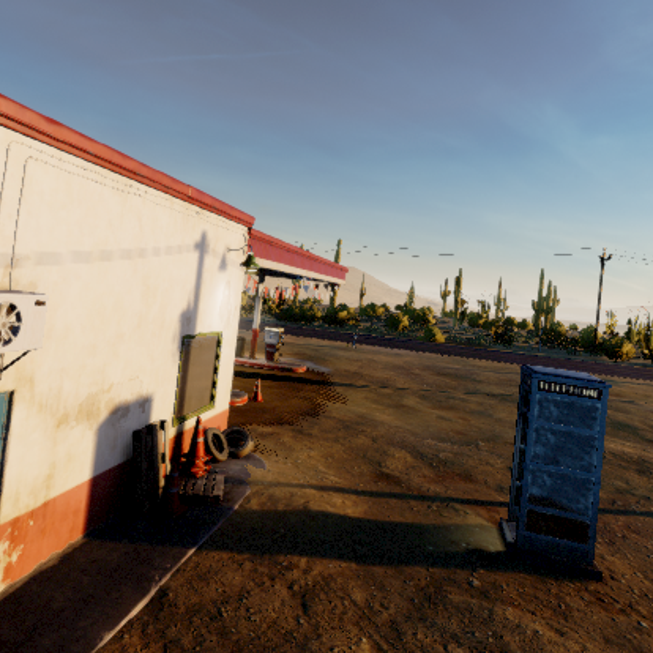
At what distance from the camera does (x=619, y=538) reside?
9400 mm

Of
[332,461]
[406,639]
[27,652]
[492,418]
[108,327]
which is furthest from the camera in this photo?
[492,418]

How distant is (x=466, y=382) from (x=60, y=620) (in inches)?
811

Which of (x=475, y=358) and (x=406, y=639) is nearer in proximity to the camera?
(x=406, y=639)

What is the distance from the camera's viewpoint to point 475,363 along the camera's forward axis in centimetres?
2945

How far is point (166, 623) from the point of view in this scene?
5.49m

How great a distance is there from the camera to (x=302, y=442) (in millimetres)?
12123

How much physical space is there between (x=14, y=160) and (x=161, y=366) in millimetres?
4202

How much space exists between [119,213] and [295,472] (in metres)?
6.18

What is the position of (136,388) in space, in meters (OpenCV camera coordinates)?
(-2.86, 0.90, 7.44)

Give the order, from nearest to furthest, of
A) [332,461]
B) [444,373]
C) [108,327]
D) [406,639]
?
[406,639] < [108,327] < [332,461] < [444,373]

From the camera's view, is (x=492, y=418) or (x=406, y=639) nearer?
(x=406, y=639)

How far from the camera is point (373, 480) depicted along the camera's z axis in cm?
1049

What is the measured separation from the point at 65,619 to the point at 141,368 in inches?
127

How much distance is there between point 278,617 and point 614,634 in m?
3.93

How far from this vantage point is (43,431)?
5.63m

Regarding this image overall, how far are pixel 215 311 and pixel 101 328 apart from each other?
11.7 ft

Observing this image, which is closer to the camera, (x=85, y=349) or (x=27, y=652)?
(x=27, y=652)

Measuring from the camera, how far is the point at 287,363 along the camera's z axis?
22.8m

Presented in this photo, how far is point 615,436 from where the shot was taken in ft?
55.0

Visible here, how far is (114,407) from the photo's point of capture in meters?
6.95

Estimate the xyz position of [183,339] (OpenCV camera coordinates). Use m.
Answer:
(-2.51, 0.20, 8.64)

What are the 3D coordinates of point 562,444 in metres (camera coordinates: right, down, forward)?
(3.34, 1.62, 7.89)
